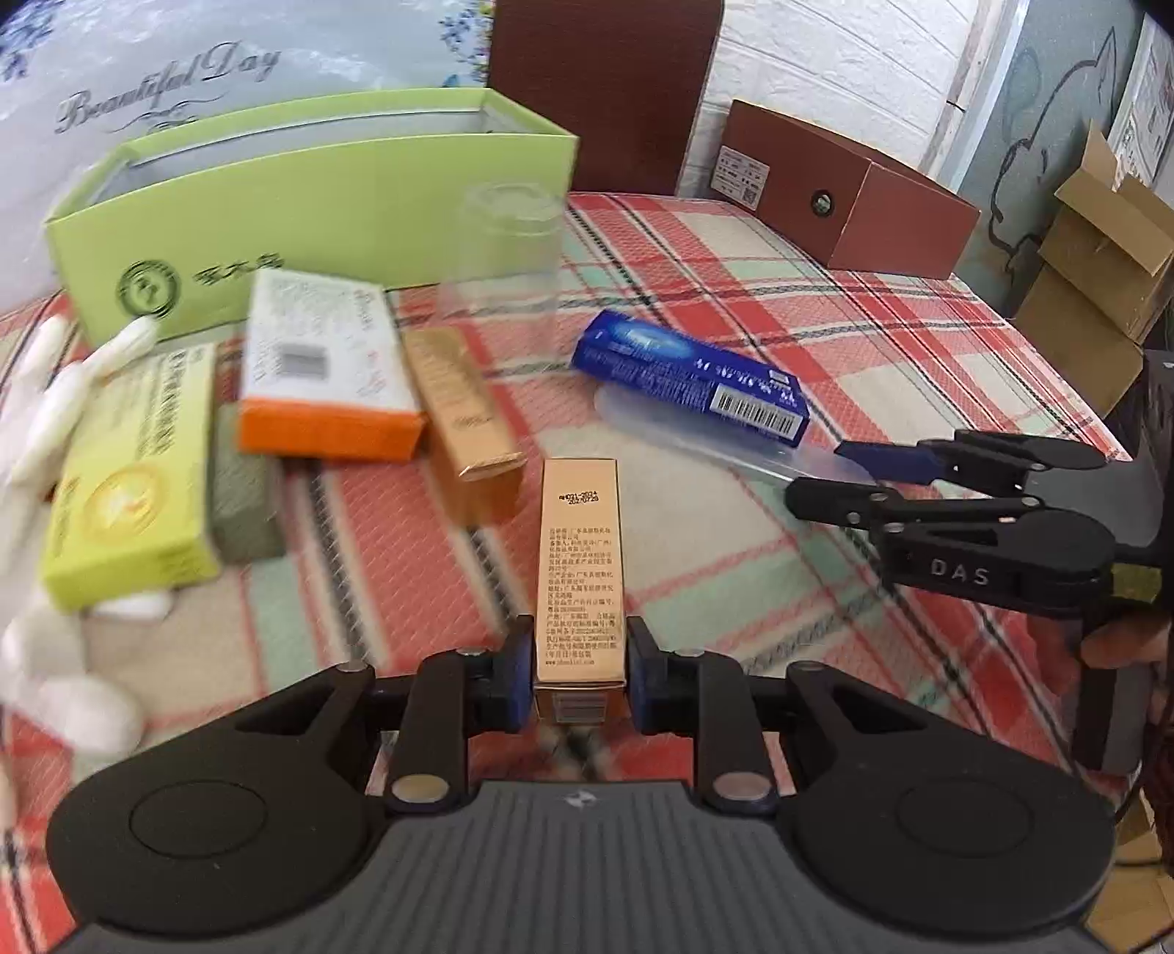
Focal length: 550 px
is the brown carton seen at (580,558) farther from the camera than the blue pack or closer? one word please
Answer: Closer.
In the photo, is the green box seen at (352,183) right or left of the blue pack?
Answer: Left.
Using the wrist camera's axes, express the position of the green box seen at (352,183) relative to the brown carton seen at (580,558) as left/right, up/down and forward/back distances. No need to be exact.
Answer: 109 millimeters left, 167 millimeters up, 62 millimeters forward.
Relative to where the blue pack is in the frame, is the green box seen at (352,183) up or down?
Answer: Up.
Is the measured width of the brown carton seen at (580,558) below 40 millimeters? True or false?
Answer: True.
